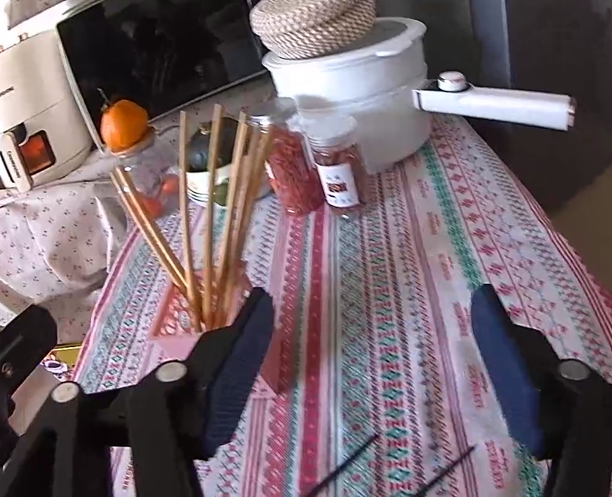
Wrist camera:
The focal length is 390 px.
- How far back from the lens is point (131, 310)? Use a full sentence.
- Seen from the camera, point (131, 310) lies at a depth of 465 mm.
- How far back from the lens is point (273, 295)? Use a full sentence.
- Seen from the camera, point (273, 295) lies at a depth of 422 mm.
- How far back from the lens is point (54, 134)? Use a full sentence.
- Seen from the camera, point (54, 134) lies at a depth of 631 mm.
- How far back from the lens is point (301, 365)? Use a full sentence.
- Seen from the camera, point (301, 365) lies at a depth of 346 mm.
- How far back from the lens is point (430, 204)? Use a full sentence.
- Seen from the camera, point (430, 204) lies at a depth of 457 mm.
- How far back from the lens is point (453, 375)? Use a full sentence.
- Seen from the camera, point (453, 375) lies at a depth of 287 mm.
